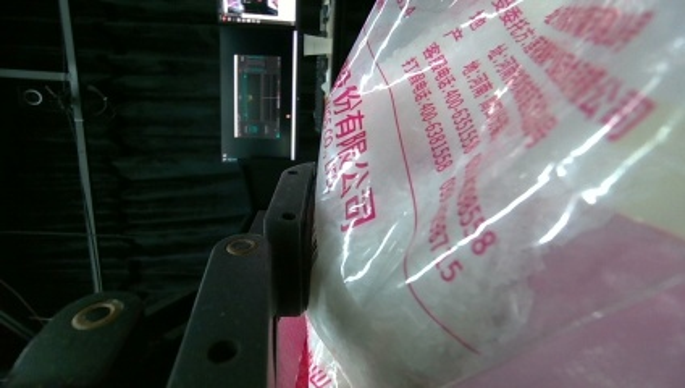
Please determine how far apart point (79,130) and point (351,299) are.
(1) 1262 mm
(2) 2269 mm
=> 2
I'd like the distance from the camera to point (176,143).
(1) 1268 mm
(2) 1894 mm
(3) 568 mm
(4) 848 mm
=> 2
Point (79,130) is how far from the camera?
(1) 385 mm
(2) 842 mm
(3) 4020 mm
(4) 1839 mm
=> 4
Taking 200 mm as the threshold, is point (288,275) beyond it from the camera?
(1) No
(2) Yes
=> 1
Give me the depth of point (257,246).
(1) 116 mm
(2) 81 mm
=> 2
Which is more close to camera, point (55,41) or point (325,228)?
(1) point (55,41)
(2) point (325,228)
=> 2
